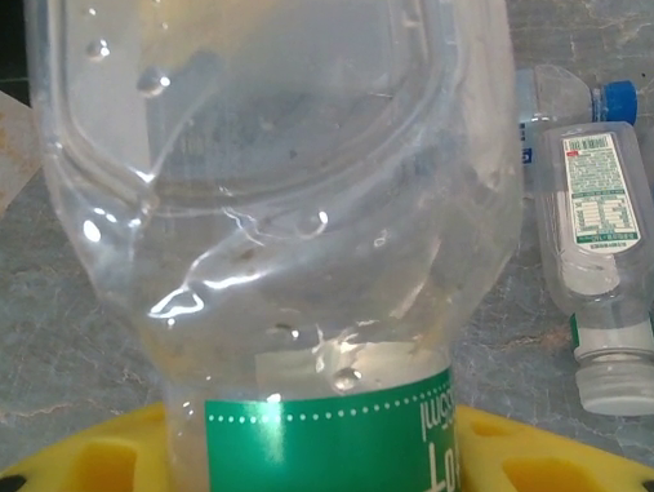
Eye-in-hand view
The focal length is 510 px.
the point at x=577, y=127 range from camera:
30 cm.
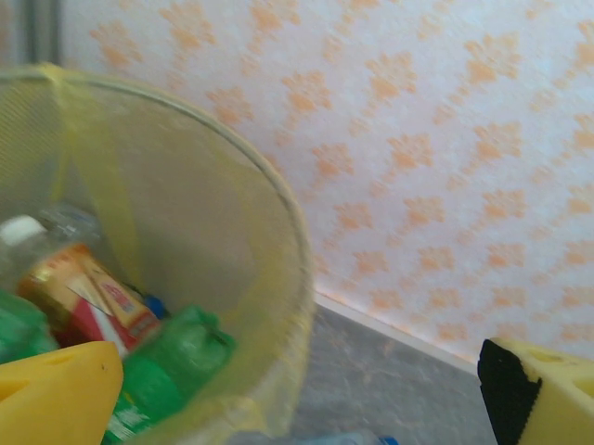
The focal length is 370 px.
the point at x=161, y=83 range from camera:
44 cm.
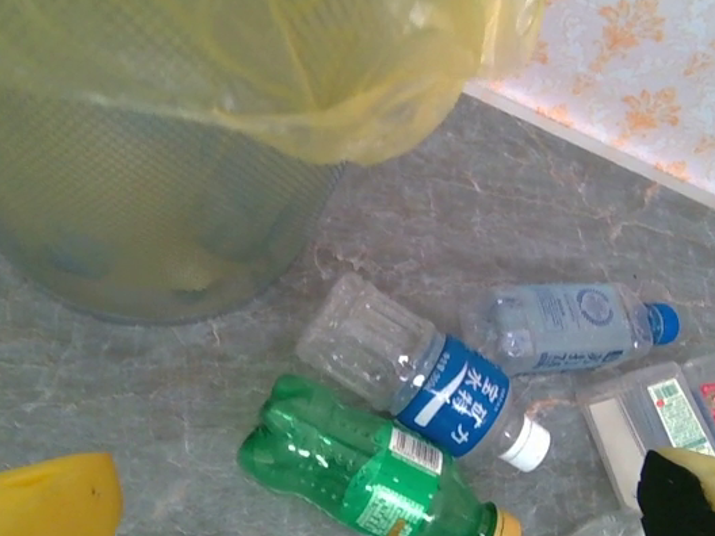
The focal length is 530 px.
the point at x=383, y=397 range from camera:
30 cm.
